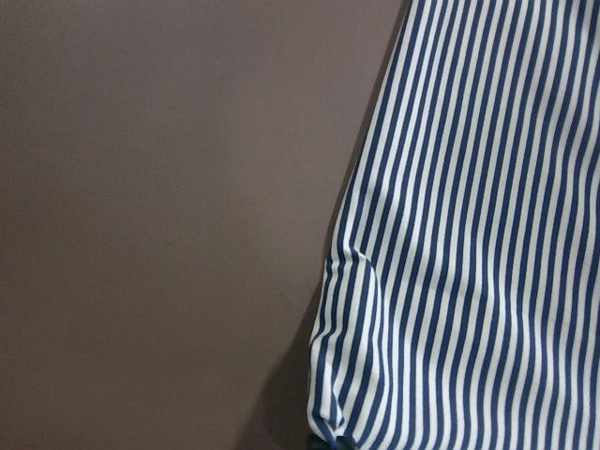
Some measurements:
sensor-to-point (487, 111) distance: 216 millimeters
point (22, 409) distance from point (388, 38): 248 millimeters
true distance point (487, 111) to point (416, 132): 38 millimeters
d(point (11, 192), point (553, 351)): 268 millimeters
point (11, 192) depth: 210 millimeters
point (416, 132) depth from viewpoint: 212 millimeters
